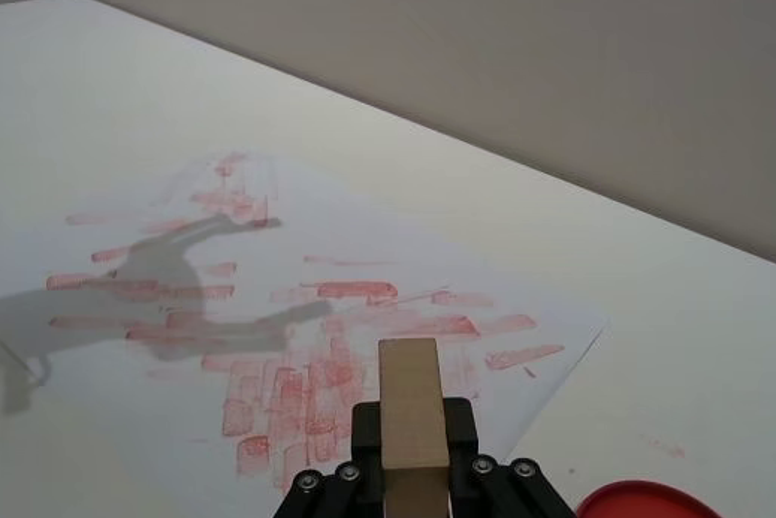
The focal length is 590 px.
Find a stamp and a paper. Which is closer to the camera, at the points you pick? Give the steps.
Stamp: pixel (411, 421), depth: about 15.5 cm
Paper: pixel (190, 301), depth: about 29.8 cm
Comparison: 15.5 < 29.8
Answer: stamp
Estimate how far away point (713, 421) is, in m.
0.262
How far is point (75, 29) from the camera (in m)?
0.634
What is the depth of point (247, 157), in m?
0.424
